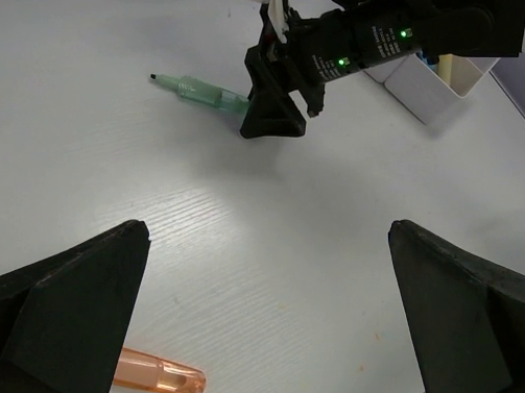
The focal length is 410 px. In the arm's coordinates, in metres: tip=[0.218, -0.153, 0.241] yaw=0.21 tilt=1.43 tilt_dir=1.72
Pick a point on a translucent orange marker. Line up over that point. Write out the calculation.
Translucent orange marker: pixel (140, 370)
Where the gripper would land: (172, 336)
Error right in the image ≈ -0.023 m
Error up in the image ≈ -0.029 m
Image right, in the arm's axes = (cos(yaw), sin(yaw)) = (cos(0.21), sin(0.21)) = (0.978, 0.208)
Image up, in the arm's axes = (-sin(yaw), cos(yaw)) = (-0.208, 0.978)
Move = error right × image right + error up × image up = -0.023 × (0.978, 0.208) + (-0.029) × (-0.208, 0.978) = (-0.016, -0.033) m
New position = tip + move = (0.218, -0.153) + (-0.016, -0.033) = (0.202, -0.186) m
Length of the move = √((-0.016)² + (-0.033)²) = 0.037 m
Lined up before moving (within 0.02 m)? 0.037 ≥ 0.02, so no
